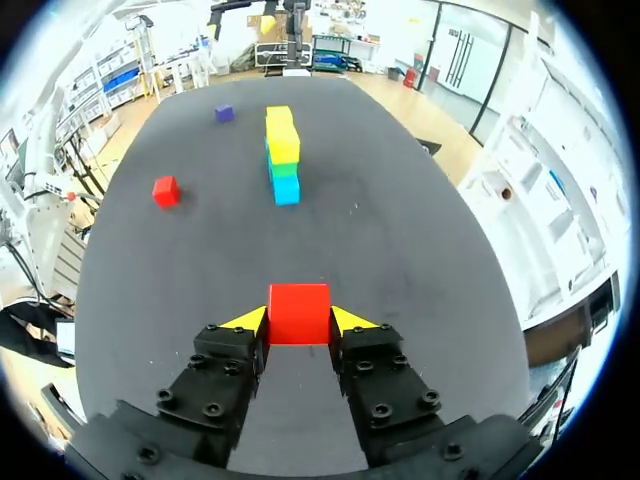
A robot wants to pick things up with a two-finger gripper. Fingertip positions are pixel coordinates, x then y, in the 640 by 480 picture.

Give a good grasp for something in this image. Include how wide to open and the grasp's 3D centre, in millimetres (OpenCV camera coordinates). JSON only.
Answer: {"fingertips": [[258, 147], [300, 143]], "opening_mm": 54, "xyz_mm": [-34, -111, 249]}

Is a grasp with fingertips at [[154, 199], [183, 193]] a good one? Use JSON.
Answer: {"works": true}

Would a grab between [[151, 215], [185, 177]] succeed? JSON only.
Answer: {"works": true}

